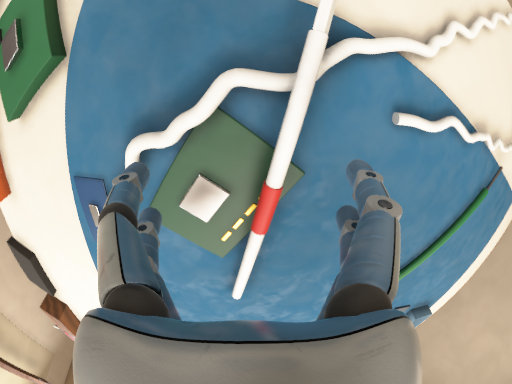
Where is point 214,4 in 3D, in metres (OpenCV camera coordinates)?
(-0.038, -0.170, 0.126)

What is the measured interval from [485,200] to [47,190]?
0.889 meters

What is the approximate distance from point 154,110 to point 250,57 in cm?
10.5

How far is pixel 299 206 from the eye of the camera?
0.767 ft

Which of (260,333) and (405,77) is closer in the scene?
(260,333)

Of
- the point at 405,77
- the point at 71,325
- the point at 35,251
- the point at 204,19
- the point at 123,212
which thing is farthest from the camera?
the point at 71,325

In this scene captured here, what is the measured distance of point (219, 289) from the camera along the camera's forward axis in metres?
0.313

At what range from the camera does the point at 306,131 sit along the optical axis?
0.191 m

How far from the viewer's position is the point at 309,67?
128mm

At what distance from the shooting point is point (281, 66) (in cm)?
15.9

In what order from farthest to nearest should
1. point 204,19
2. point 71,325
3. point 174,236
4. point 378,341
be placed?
point 71,325
point 174,236
point 204,19
point 378,341

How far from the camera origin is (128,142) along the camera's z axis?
187 mm

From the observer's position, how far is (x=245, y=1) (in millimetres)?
126

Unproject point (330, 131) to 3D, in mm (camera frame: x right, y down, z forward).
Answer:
(76, -61, 191)

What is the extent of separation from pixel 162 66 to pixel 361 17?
205 mm

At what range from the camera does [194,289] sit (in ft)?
1.029

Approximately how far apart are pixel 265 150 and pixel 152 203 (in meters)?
0.146

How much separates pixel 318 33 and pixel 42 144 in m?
0.373

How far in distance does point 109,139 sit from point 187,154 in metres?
0.100

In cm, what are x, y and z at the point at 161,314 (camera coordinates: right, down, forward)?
(-2.4, 3.0, 4.0)

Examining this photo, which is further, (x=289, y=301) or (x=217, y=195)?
(x=289, y=301)

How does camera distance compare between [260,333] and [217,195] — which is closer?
[260,333]

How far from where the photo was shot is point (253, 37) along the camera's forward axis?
0.145 metres
